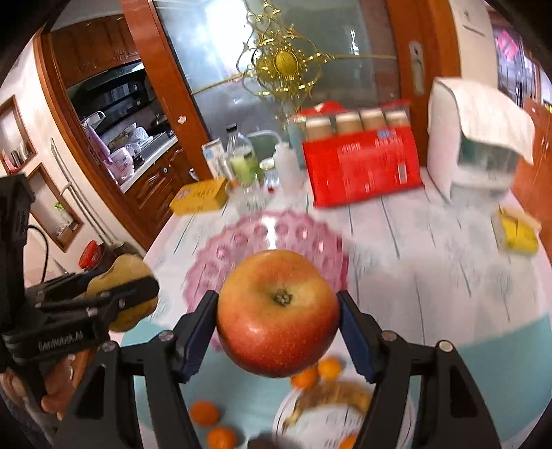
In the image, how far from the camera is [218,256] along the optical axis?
1.325ft

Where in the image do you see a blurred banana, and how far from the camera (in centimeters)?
(342,392), 20.9 centimeters

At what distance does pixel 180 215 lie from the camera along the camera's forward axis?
631mm

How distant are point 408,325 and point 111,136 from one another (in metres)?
2.205

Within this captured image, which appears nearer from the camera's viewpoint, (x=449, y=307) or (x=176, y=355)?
(x=176, y=355)

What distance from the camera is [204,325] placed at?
0.284 ft

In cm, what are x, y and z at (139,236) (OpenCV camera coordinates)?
(-89.7, -1.2, 117.2)

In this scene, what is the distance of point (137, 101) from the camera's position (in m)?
1.467

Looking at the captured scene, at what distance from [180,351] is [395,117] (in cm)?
53.2

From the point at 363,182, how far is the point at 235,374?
44.6 cm

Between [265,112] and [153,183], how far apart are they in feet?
3.811

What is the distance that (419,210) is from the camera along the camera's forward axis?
402 millimetres

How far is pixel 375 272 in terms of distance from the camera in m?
0.344

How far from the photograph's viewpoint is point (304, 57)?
0.386 m

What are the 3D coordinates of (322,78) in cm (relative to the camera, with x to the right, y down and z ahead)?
(11.8, -41.5, 42.6)

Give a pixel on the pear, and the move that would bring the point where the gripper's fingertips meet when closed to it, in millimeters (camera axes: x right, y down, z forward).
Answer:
[129,269], offset (-118, -12, 7)

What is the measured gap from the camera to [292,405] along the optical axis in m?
0.232

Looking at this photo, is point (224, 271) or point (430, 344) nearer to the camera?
point (430, 344)

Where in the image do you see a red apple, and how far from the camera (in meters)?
(277, 313), 0.089 meters

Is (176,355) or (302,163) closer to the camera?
(176,355)
